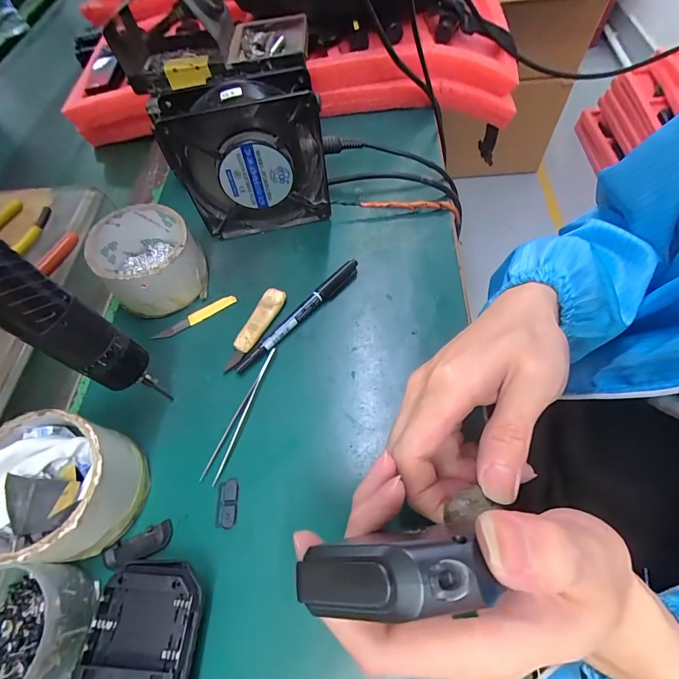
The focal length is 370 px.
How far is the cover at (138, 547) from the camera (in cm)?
24.1
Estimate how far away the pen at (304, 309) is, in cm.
31.2
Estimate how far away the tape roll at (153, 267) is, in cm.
32.0
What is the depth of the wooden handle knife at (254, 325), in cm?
30.8
